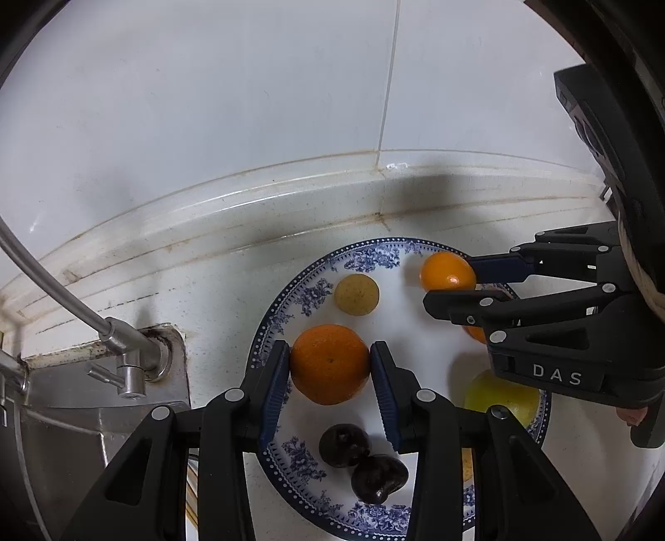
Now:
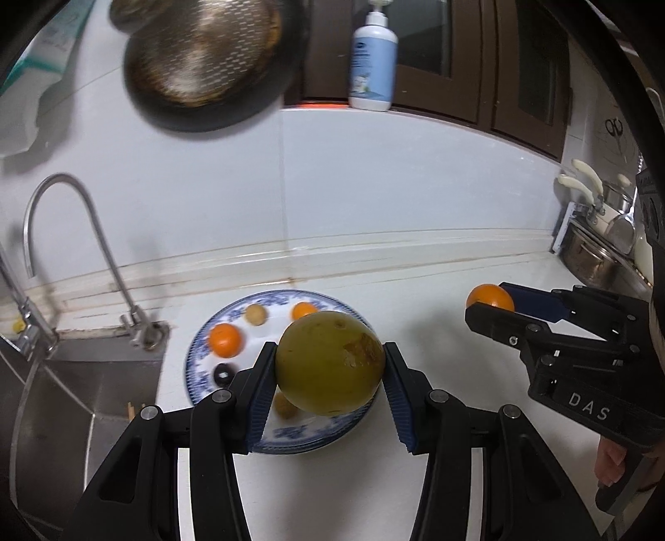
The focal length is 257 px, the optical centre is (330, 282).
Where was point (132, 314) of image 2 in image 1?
[109, 341]
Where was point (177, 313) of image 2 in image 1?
[186, 303]
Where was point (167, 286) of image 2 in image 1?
[158, 252]
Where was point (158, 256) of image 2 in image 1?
[133, 204]
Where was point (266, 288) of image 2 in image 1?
[342, 232]
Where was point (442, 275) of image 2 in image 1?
[541, 216]
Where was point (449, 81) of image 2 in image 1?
out of view
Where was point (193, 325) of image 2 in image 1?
[227, 325]
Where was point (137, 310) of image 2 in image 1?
[115, 330]
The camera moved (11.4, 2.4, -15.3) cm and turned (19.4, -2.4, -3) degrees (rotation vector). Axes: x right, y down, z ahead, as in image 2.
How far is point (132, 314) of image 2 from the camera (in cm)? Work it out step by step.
Same point in image 1: (109, 341)
Lens distortion: too large to triangulate
Depth ~ 25.6 cm
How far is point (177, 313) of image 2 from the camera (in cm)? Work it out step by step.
Same point in image 1: (186, 303)
Lens distortion: too large to triangulate
Depth ~ 32.0 cm
